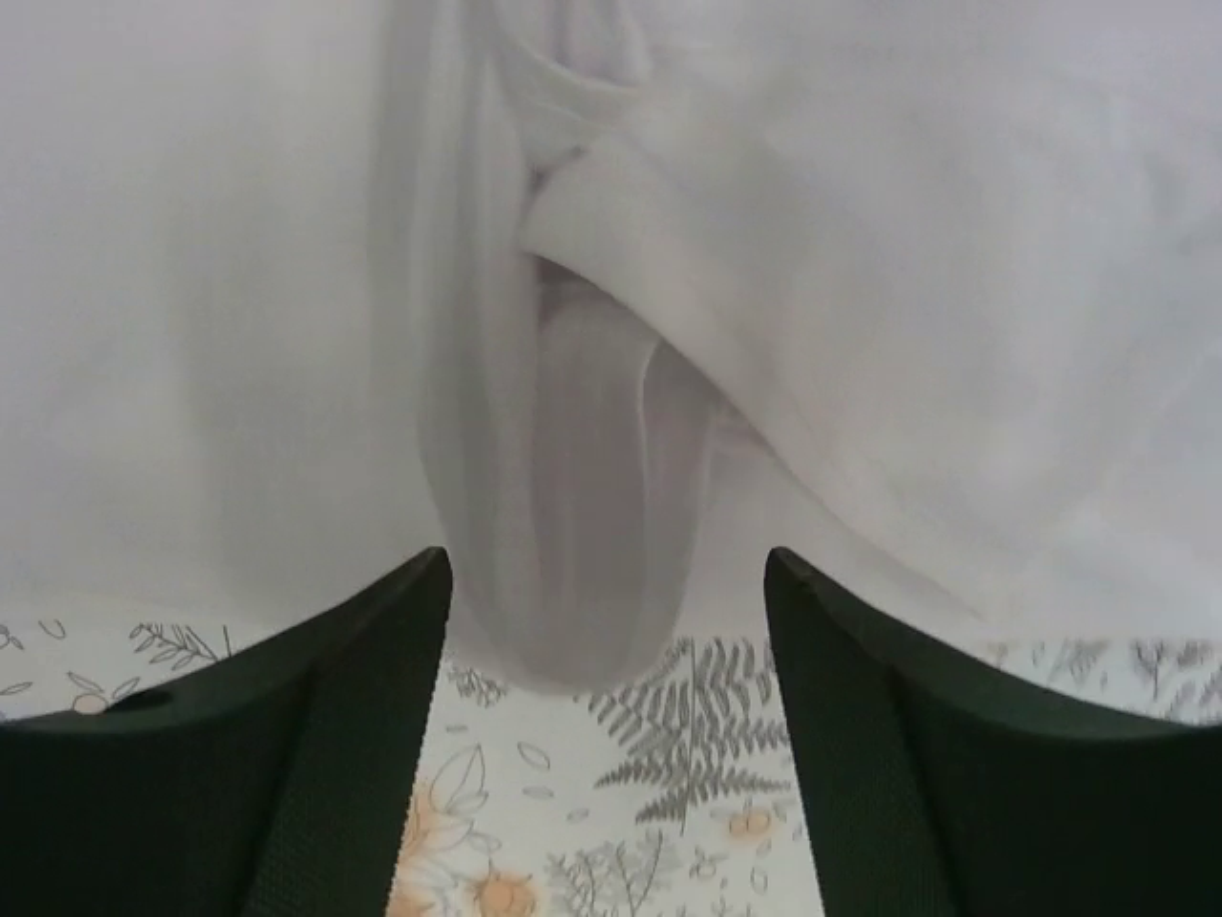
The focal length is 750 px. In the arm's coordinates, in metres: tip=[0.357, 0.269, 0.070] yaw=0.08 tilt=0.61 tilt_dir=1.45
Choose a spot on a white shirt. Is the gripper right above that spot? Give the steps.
White shirt: at (564, 535)
Where the gripper would land: (584, 501)
Offset right in the image ≈ -0.006 m
Offset up in the image ≈ -0.009 m
Image right, in the arm's axes = (cos(yaw), sin(yaw)) = (cos(0.08), sin(0.08)) = (0.997, 0.080)
Image up, in the arm's axes = (-sin(yaw), cos(yaw)) = (-0.080, 0.997)
Move = offset right × image right + offset up × image up = -0.006 × (0.997, 0.080) + (-0.009) × (-0.080, 0.997) = (-0.005, -0.009) m
Target = tip + move = (0.357, 0.269) + (-0.005, -0.009) = (0.352, 0.260) m
Distance to move = √((-0.005)² + (-0.009)²) = 0.010 m
Lined up (within 0.02 m)? 0.010 < 0.02, so yes
